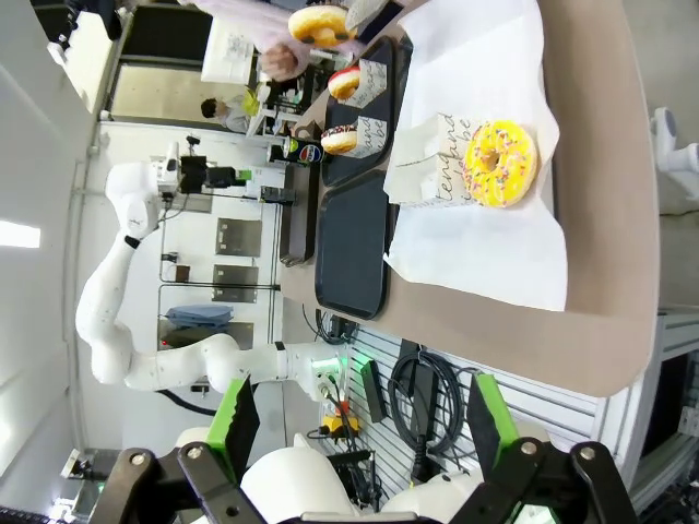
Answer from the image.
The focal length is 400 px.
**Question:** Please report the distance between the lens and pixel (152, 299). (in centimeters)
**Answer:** 387.3 cm

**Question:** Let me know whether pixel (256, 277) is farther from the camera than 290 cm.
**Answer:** yes

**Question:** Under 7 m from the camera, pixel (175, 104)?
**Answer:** yes

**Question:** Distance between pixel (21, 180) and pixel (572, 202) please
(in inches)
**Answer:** 137.2 in

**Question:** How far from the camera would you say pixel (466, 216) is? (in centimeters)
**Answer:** 44.2 cm

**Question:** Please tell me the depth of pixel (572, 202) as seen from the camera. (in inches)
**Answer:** 12.7 in

